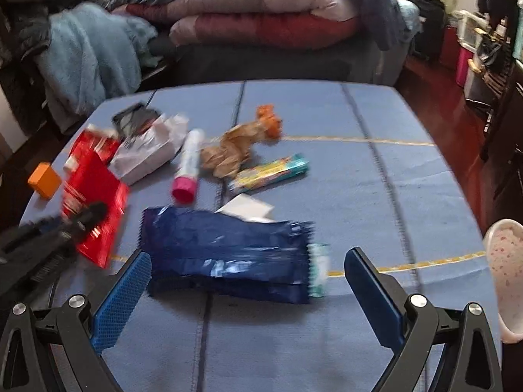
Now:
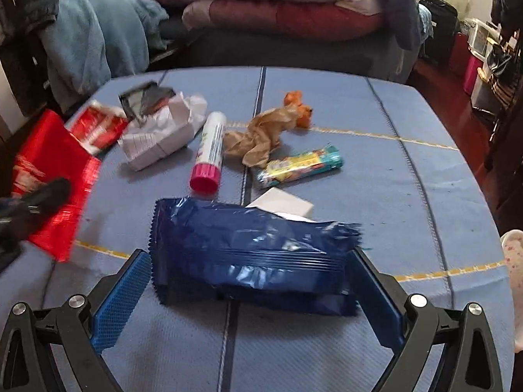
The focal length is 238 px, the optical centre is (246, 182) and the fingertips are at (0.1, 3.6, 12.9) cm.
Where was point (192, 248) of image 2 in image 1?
[171, 249]
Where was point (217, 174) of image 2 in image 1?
[193, 185]
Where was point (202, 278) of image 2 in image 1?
[180, 273]
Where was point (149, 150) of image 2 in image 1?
[137, 167]
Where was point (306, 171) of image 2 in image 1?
[272, 178]
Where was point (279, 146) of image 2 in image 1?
[249, 157]
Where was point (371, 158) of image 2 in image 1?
[338, 161]
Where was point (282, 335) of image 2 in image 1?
[247, 321]
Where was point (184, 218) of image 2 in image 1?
[164, 224]
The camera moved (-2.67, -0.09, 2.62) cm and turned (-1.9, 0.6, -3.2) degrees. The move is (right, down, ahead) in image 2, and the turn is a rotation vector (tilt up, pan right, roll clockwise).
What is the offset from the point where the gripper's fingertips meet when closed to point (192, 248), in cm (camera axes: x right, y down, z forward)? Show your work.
Same point in image 1: (171, 249)
Lens distortion: too large to triangulate
Depth ≈ 12.5 cm
Right of the camera ≈ -3.0 cm
Down from the camera ≈ 3.6 cm
From the fingertips = (right, down, depth) - fingertips = (-3.0, 3.6, 12.5) - (0.1, 3.6, 12.9) = (-3.1, 0.0, -0.4) cm
Would the fingertips close on that exact spot? maybe
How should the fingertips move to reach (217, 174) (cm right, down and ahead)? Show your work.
Same point in image 1: (193, 185)
Lens distortion: small
Without the rotation = (193, 185) rotated by (1.9, -0.6, 3.2) degrees = (190, 174)
Parallax in x = 190 - 217 = -27 px
Pixels from centre = 190 - 246 = -56 px
Depth = (focal length * move right - pixels from centre * move ahead) / parallax = (238 * (-2.67) - (-56) * 2.62) / (-27) = (-635.46 - (-146.72)) / (-27) = -488.74 / (-27) = 18.1 cm
Right of the camera = (x - centre x) * depth / focal length = (217 - 246) * 18.1 / 238 = -2.2 cm
Down from the camera = (y - centre y) * depth / focal length = (174 - 182) * 18.1 / 238 = -0.6 cm
From the fingertips = (right, down, depth) - fingertips = (-2.2, -0.6, 18.1) - (0.1, 3.6, 12.9) = (-2.3, -4.2, 5.2) cm
Would the fingertips close on that exact spot? no
